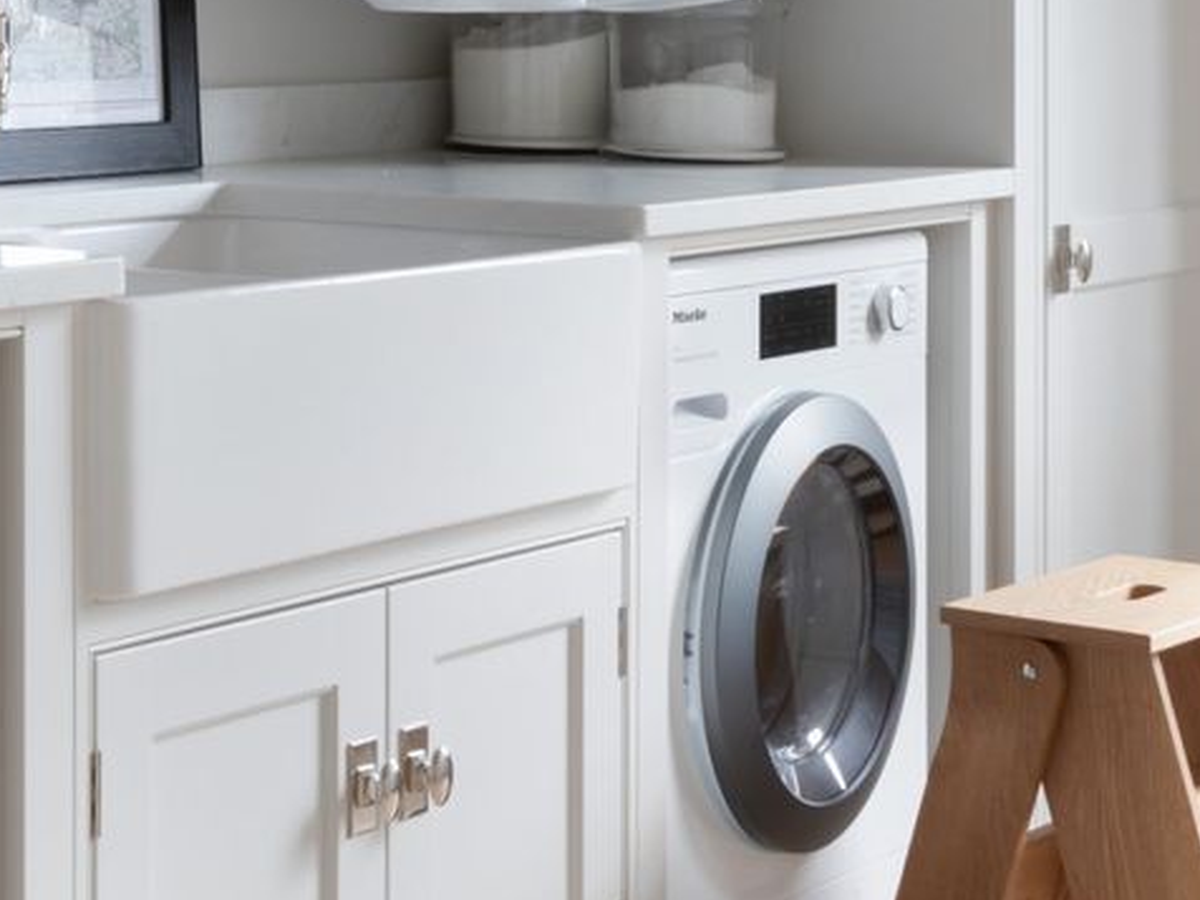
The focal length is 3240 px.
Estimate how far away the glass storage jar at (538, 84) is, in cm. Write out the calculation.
Edges: (447, 82), (610, 82)
True size ≈ 19.0 cm
Size in pixels = 610 − 447 = 163 px
Depth = focal length × true size ÷ size in pixels = 3240 × 19.0 ÷ 163 = 377.7 cm
